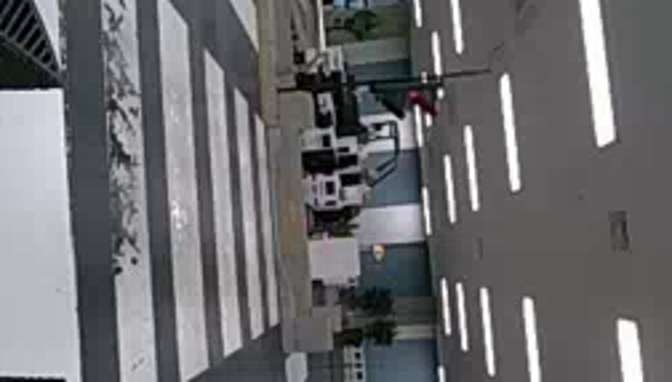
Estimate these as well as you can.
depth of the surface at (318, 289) 949 centimetres
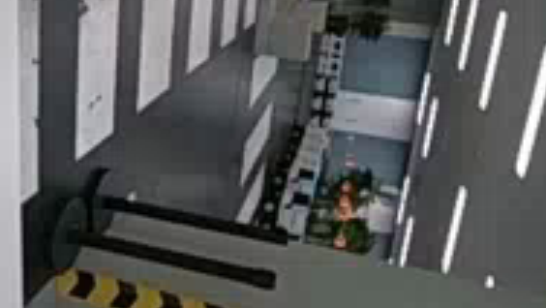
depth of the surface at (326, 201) 1090 centimetres
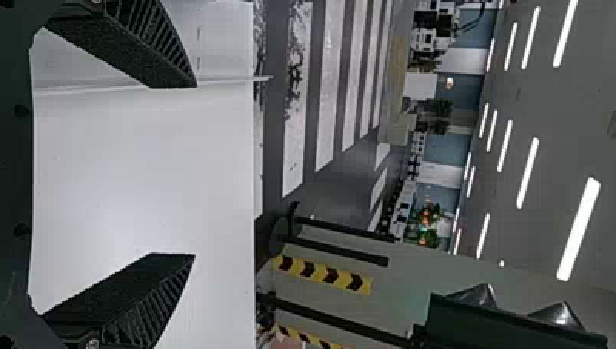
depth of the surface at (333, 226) 287 centimetres
